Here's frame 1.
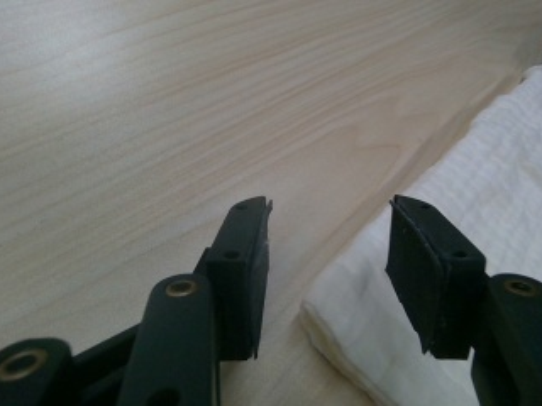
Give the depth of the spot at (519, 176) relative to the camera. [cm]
Judging by eye, the spot at (519, 176) is 17.6 centimetres from the camera.
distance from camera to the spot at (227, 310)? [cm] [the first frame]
In camera coordinates, the spot at (227, 310) has a depth of 7.5 centimetres.
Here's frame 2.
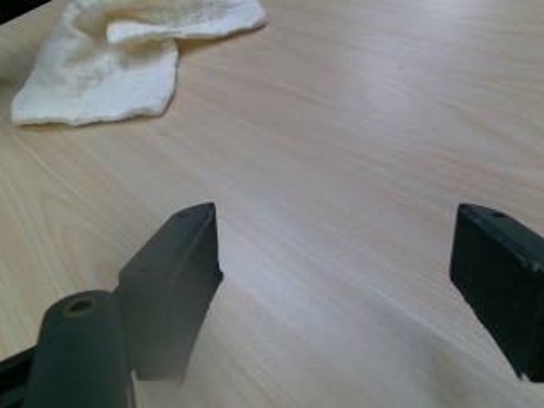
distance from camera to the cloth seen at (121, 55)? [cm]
From where the picture was taken, the cloth seen at (121, 55) is about 33.5 centimetres away.
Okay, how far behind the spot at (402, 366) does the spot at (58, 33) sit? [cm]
Along the optical axis, the spot at (58, 33) is offset behind the spot at (402, 366) by 19.9 centimetres.
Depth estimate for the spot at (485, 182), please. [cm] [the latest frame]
The camera sees the spot at (485, 182) at a depth of 16.4 centimetres.
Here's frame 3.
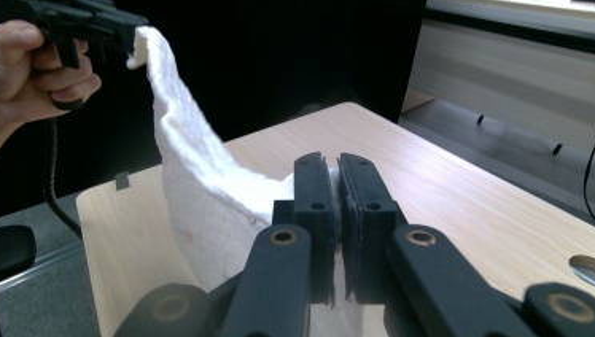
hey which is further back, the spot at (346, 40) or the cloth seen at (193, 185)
Out of the spot at (346, 40) and the cloth seen at (193, 185), the one further from the camera is the spot at (346, 40).
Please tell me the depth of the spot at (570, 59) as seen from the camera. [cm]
In this image, the depth of the spot at (570, 59) is roughly 126.2 centimetres.
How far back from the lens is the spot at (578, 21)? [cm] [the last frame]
Measured from the camera, the spot at (578, 21) is 112.7 centimetres away.
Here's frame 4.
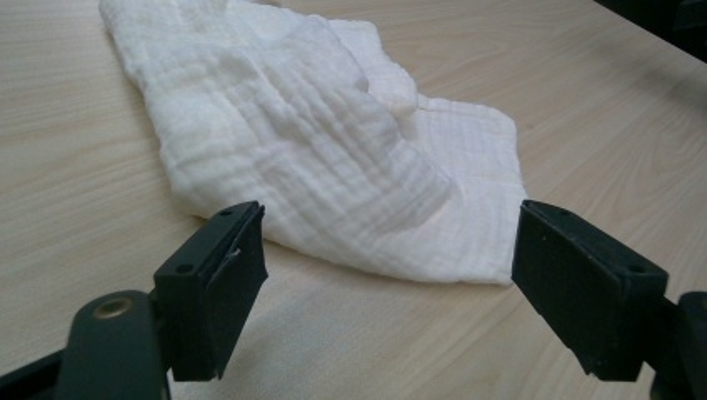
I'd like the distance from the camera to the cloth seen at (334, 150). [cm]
From the lens, the cloth seen at (334, 150) is about 14.6 centimetres away.
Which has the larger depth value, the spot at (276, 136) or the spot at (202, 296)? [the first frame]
In terms of distance to the camera, between the spot at (276, 136) and the spot at (202, 296) the larger belongs to the spot at (276, 136).
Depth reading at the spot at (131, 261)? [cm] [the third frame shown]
The estimated depth of the spot at (131, 261) from the camera is 45.8 centimetres.
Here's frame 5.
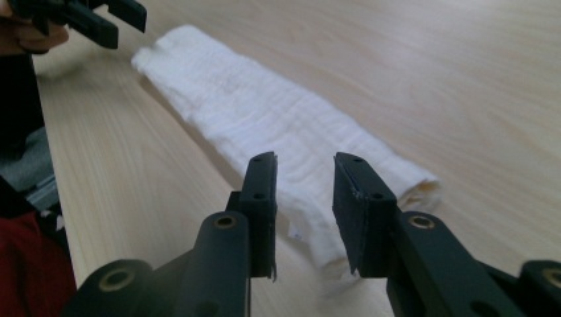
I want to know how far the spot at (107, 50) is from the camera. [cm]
The camera sees the spot at (107, 50) at a depth of 36.1 centimetres.
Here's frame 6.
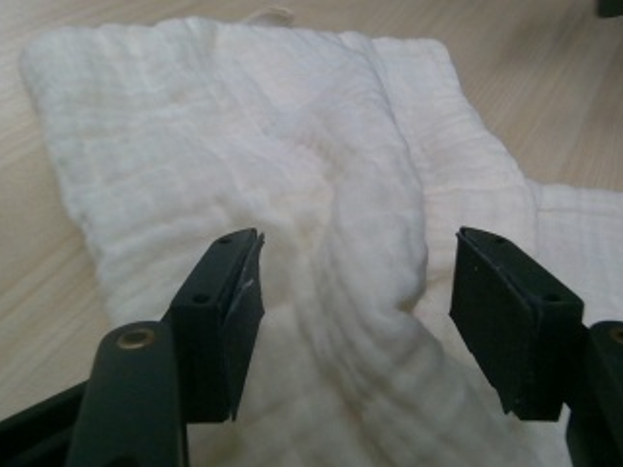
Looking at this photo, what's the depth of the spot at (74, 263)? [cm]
The distance from the camera to the spot at (74, 263) is 12.3 centimetres.
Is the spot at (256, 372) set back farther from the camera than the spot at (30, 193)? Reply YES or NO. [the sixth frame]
NO.
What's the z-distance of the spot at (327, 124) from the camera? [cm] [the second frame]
The distance from the camera to the spot at (327, 124) comes out to 21.7 centimetres.
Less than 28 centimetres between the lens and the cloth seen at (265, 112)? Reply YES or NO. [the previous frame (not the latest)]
YES.
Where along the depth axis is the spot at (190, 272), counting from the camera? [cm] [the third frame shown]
The depth of the spot at (190, 272) is 43.9 centimetres.
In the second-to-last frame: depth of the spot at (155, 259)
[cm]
From the lens, the spot at (155, 259) is about 16.9 centimetres away.
